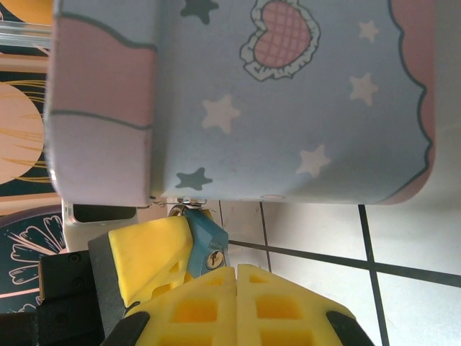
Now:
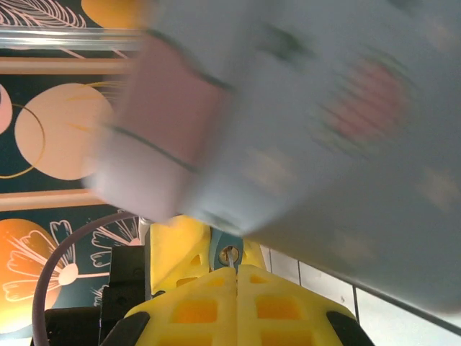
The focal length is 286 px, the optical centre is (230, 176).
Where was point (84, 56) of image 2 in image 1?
[3, 51]
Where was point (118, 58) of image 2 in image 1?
[42, 56]
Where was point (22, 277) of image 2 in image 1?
out of view
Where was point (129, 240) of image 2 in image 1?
[57, 251]
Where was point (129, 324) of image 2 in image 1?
on the gripper
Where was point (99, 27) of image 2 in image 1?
[18, 20]
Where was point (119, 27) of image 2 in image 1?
[43, 23]
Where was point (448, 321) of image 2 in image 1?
[331, 254]
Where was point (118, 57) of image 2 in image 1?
[42, 55]
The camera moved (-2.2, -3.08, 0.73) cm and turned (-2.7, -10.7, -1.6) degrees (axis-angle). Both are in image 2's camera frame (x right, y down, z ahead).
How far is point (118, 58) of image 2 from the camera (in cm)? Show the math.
Same point in image 1: (42, 56)
Lens distortion: small
Without the rotation = (42, 56) rotated by (2.7, 10.7, 1.6) degrees = (111, 48)
Disparity in y = 48 − 58 = -10 px
Pixels from centre = 48 − 176 = -128 px
Depth = (focal length × move down − pixels from centre × move ahead) ÷ disparity = (286 × (-3.08) − (-128) × 0.73) ÷ (-10) = (-880.88 − (-93.44)) ÷ (-10) = -787.44 ÷ (-10) = 78.7 cm
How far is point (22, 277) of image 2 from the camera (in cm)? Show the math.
Same point in image 1: out of view, so can't triangulate
Depth by eye ≈ 69.0 cm
